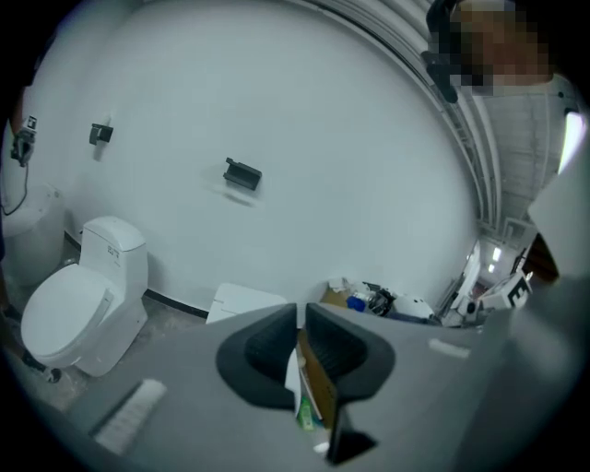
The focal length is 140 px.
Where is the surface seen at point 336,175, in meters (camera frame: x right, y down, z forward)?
(0.226, -0.349, 0.758)

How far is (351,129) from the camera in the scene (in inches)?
26.86

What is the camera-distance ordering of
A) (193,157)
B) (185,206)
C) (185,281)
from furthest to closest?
1. (185,281)
2. (185,206)
3. (193,157)

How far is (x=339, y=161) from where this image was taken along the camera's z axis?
2.412 ft

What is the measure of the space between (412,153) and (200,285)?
1.841m

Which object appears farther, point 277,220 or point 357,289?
point 357,289

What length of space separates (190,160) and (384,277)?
168.5 cm

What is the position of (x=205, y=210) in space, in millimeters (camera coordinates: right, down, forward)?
(-509, -136, 678)

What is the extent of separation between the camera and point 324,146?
2.272 ft

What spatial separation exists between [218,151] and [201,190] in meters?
0.224

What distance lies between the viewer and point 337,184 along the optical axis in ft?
2.553

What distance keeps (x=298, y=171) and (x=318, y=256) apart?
548mm

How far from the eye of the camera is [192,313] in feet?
2.773

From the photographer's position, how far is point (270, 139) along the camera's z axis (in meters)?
0.633

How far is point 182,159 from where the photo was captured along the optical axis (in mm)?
562

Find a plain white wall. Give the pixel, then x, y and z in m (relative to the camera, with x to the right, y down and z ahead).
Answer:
(277, 111), at (-0.102, -0.657, 0.584)

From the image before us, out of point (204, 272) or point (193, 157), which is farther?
point (204, 272)

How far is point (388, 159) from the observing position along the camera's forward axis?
30.88 inches
